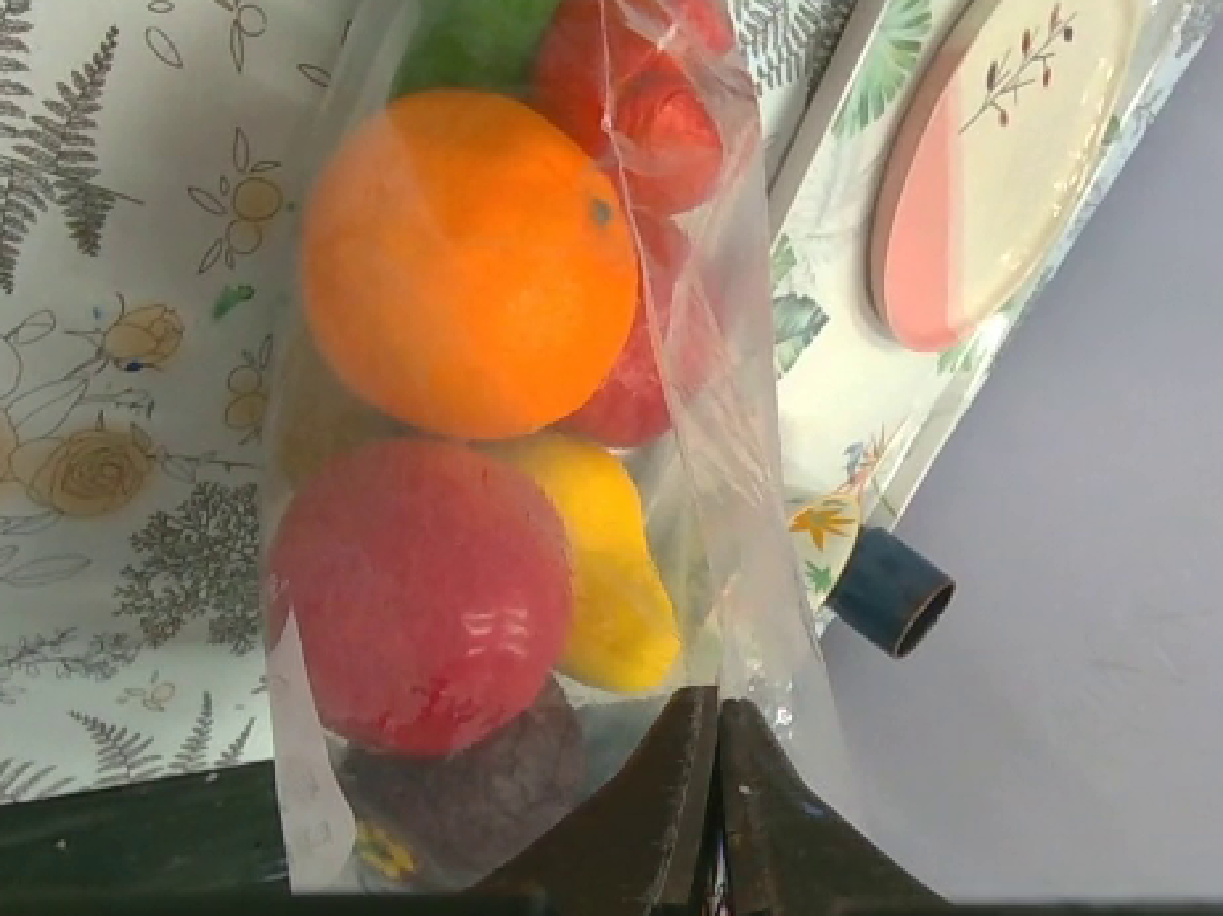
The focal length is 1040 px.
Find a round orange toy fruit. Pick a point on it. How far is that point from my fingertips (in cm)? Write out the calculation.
Where the fingertips would meet: pixel (716, 715), depth ≈ 14.9 cm
Round orange toy fruit: pixel (467, 247), depth ≈ 20.6 cm
Ahead = object depth - fingertip depth = 20.6 - 14.9 = 5.7 cm
Right of the fingertips ≈ -5.0 cm
Down from the fingertips ≈ -8.6 cm
Distance = sqrt(ahead^2 + right^2 + down^2) = sqrt(5.7^2 + (-5.0)^2 + (-8.6)^2) = 11.5 cm
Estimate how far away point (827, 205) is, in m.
0.443
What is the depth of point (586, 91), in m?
0.228
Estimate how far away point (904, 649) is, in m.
0.678
